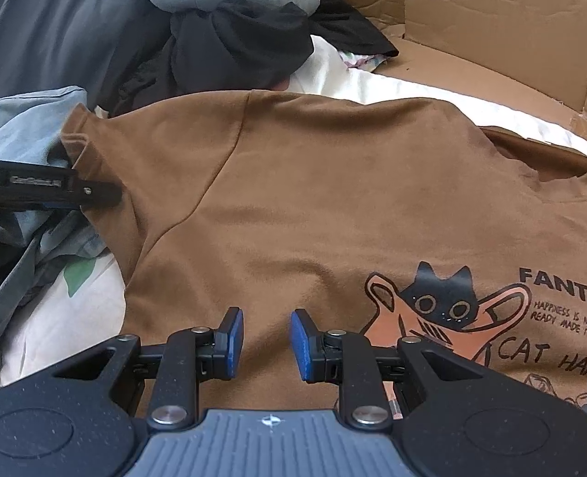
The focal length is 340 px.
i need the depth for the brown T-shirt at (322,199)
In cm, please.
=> Roughly 26.4 cm.
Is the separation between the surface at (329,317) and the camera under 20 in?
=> Yes.
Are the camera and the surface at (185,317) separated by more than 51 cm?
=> No.
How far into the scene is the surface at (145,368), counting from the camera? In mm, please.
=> Around 85 mm.
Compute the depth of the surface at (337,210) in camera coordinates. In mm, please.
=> Looks like 256 mm.
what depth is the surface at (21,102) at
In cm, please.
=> Looks like 29.6 cm.
